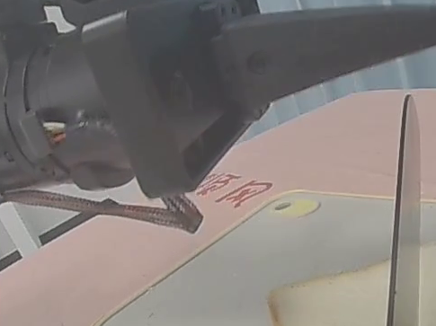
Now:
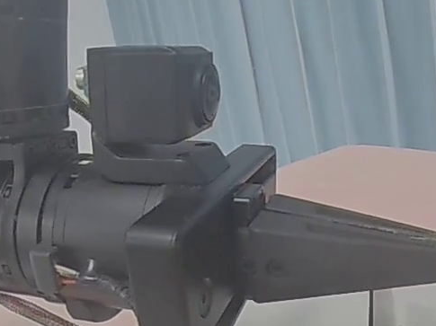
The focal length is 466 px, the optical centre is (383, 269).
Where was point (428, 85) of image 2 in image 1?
hidden
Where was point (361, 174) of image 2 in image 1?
[370, 116]
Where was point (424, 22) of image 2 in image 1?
out of view
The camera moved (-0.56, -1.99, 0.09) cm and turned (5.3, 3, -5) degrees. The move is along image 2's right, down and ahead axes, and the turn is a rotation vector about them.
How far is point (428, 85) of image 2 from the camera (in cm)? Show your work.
Match in image 1: hidden, so can't triangulate
Depth by eye ≈ 117.4 cm
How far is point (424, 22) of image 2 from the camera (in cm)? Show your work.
Match in image 1: out of view, so can't triangulate
Depth by eye ≈ 109.2 cm
